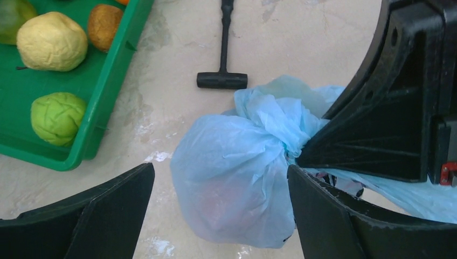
<question>The green fruit at column 18, row 11 and the small brown-orange fruit at column 105, row 16: which one is closer to the gripper's fingertips?
(A) the green fruit
(B) the small brown-orange fruit</question>
<answer>B</answer>
<question>Is the wrinkled light-green fruit at column 57, row 110 positioned to the right of the end effector?
(A) No
(B) Yes</question>
<answer>A</answer>
<question>Toward the green fruit at column 18, row 11 in the image: is the wrinkled light-green fruit at column 57, row 110 moved up or down?
(A) up
(B) down</question>
<answer>A</answer>
<question>After the gripper moves 20 centimetres in its pointing direction, are the fingertips short of the point level with the wrinkled light-green fruit at column 57, row 110?
(A) No
(B) Yes</question>
<answer>A</answer>
